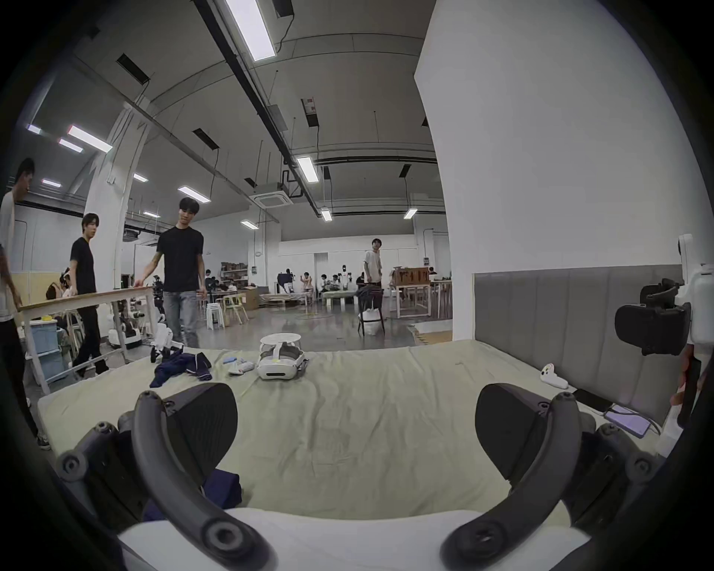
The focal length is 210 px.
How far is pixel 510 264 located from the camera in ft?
2.71

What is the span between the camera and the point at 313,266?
7287 mm

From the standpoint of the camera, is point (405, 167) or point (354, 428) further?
point (405, 167)

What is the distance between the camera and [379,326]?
3227 millimetres

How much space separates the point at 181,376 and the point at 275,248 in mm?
7394

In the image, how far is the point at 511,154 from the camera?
2.198ft

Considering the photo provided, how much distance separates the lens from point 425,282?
4.33m

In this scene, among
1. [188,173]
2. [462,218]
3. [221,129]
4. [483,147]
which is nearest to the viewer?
[483,147]

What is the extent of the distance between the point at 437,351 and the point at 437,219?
787.9 centimetres

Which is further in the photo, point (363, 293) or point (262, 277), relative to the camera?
point (262, 277)

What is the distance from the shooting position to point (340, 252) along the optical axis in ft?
24.40

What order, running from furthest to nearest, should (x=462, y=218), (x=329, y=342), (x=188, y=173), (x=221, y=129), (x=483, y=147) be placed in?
(x=188, y=173) → (x=221, y=129) → (x=329, y=342) → (x=462, y=218) → (x=483, y=147)

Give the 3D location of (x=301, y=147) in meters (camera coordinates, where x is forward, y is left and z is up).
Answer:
(5.445, 1.710, 4.261)

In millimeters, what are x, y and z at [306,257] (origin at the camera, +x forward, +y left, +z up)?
(7365, 1793, 1056)

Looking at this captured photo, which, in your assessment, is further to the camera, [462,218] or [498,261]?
[462,218]

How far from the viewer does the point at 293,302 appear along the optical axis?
7.11 metres

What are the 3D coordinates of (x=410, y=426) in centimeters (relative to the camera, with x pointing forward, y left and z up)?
(43.5, -13.0, -34.4)

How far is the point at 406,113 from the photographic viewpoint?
4.34 metres

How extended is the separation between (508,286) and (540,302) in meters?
0.20

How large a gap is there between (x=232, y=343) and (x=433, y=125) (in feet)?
12.32

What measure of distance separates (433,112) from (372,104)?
4.12m

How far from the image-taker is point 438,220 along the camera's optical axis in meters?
7.68

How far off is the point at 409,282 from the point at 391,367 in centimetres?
369.0
